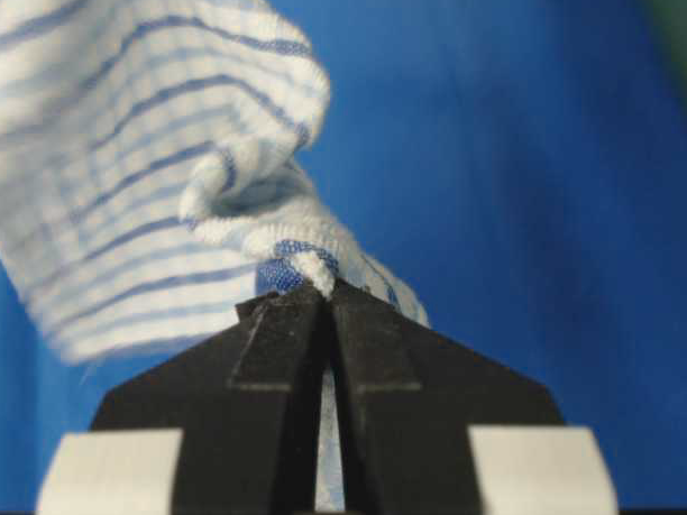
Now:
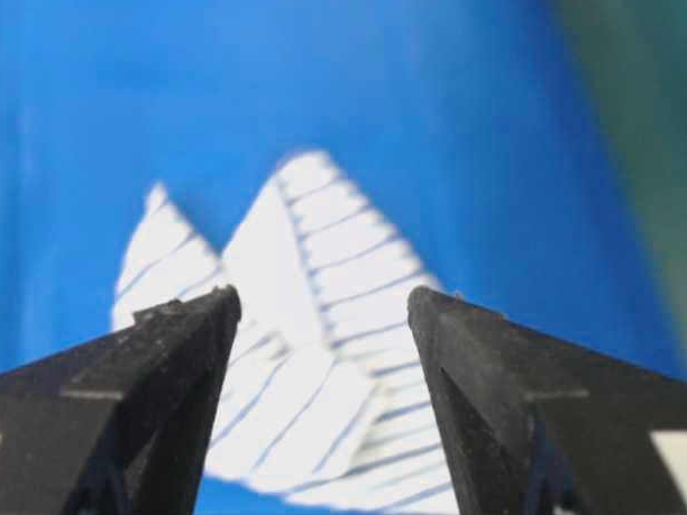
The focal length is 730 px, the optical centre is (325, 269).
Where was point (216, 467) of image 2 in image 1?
hidden
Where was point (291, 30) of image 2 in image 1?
out of view
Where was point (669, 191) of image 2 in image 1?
out of view
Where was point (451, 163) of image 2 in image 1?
[493, 112]
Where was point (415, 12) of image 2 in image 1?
out of view
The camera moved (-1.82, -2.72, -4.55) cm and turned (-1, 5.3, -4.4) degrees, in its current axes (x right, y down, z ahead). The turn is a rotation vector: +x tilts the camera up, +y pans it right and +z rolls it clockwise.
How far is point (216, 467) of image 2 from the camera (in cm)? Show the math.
Match in image 1: hidden, so can't triangulate
Estimated depth ≈ 41.6 cm
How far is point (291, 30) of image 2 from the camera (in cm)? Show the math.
Match in image 1: out of view, so can't triangulate
Estimated depth ≈ 54.8 cm
